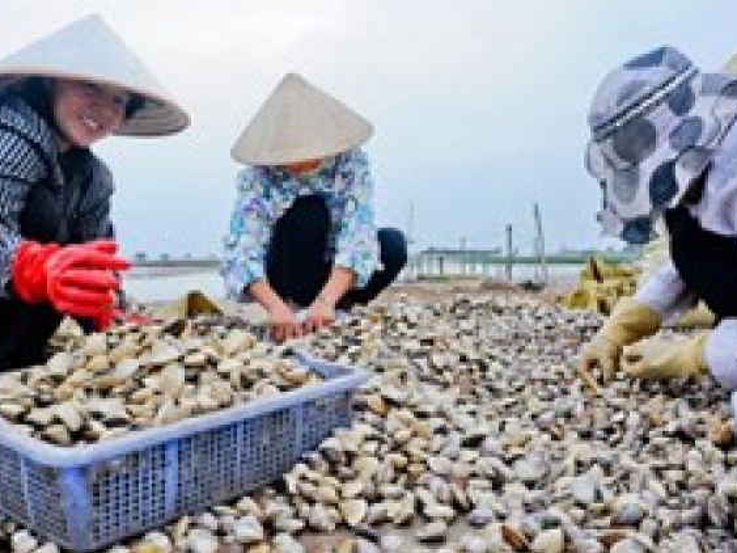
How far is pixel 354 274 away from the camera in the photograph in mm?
3088

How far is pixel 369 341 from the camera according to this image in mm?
2772

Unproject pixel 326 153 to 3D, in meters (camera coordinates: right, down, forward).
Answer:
(-0.13, -0.38, 3.03)

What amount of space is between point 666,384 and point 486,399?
0.45 meters

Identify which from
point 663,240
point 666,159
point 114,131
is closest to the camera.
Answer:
point 666,159

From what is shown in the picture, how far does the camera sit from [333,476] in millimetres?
1669

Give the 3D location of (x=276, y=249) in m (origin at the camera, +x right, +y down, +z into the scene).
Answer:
(-0.31, -0.09, 3.30)

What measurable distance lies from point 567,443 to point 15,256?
119 cm

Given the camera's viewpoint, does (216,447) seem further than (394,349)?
No

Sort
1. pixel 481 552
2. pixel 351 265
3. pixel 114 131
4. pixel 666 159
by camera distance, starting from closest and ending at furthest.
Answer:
pixel 481 552
pixel 666 159
pixel 114 131
pixel 351 265

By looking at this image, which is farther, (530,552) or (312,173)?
(312,173)

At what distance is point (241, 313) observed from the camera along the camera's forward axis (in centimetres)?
372

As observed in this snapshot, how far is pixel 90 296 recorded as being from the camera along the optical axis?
183 centimetres

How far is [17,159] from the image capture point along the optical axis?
2.01 metres

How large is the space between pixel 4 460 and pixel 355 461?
0.58 meters

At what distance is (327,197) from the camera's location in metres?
3.18

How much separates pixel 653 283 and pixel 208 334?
1.20 m

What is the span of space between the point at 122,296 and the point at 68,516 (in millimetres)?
1662

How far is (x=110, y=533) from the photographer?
4.67ft

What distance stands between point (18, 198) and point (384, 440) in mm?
931

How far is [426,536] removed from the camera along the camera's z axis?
1.49m

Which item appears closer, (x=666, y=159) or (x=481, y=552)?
(x=481, y=552)

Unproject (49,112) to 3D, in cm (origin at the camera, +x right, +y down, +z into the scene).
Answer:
(-74, -38, 223)
